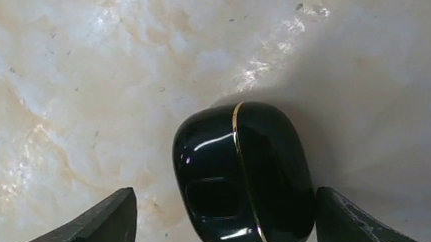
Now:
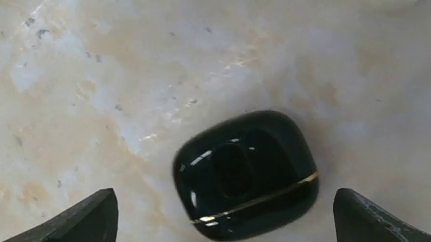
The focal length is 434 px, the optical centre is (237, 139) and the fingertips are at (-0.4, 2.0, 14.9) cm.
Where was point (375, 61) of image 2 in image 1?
out of view
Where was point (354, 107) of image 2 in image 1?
[209, 32]
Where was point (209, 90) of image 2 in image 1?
[77, 39]
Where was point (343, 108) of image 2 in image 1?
[199, 35]
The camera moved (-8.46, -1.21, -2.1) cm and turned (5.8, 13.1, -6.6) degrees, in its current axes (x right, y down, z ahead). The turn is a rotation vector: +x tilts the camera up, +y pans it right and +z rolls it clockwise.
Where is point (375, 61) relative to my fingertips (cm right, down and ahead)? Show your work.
In image 1: out of view, so can't triangulate
Depth by eye ~ 16.3 cm
Right of the camera = (x - centre x) * depth / focal length = (375 - 237) * 16.3 / 434 = 5.2 cm
Down from the camera = (y - centre y) * depth / focal length = (61 - 139) * 16.3 / 434 = -2.9 cm
Offset = (right, down, depth) - fingertips = (5.2, -2.9, 16.3) - (-0.4, 2.0, 14.9) = (5.6, -4.9, 1.4) cm
Between the fingers? no
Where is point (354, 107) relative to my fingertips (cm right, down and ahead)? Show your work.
In image 1: (209, 32)
Lens distortion: small
Without the rotation = (209, 32) rotated by (-5.8, -13.1, 6.6) degrees = (118, 66)
Shift in x = 118 - 354 = -236 px
Pixels from centre = 118 - 237 = -119 px
Depth = (focal length * move right - pixels from centre * move ahead) / shift = (434 * (-8.46) - (-119) * (-2.1)) / (-236) = (-3671.64 - 249.9) / (-236) = -3921.54 / (-236) = 16.6 cm
Right of the camera = (x - centre x) * depth / focal length = (354 - 237) * 16.6 / 434 = 4.5 cm
Down from the camera = (y - centre y) * depth / focal length = (107 - 139) * 16.6 / 434 = -1.2 cm
Offset = (right, down, depth) - fingertips = (4.5, -1.2, 16.6) - (-0.4, 2.0, 14.9) = (4.9, -3.2, 1.7) cm
Between the fingers? no
